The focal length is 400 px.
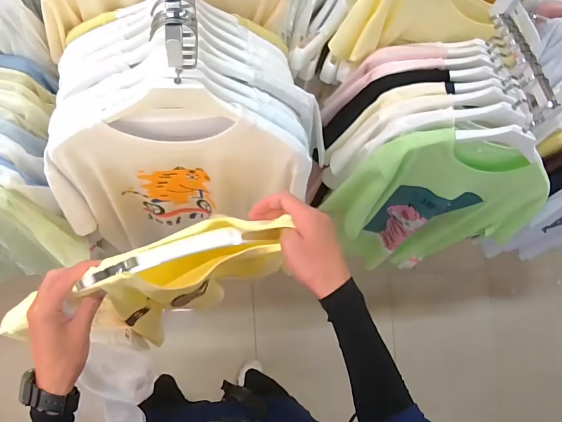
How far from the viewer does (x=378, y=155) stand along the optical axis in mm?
666

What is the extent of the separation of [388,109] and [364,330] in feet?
1.289

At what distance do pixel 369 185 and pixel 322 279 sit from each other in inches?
13.73

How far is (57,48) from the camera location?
0.619 metres

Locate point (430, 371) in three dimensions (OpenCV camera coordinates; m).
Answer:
(0.763, 0.724, 1.730)

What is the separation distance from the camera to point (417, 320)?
1.675 m

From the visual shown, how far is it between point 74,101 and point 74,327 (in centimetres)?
36.3

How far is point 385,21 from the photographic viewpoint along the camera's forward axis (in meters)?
0.629

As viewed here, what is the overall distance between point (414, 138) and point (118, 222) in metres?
0.594

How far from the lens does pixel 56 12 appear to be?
53.8 centimetres

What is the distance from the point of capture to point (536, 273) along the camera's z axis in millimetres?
2050

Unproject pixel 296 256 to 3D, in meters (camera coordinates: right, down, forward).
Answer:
(0.016, 0.046, 0.403)

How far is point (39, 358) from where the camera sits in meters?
0.314

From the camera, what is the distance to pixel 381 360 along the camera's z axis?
0.415 metres

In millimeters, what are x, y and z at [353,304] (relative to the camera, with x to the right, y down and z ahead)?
(80, 97, 417)

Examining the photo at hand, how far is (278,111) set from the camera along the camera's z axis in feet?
1.906
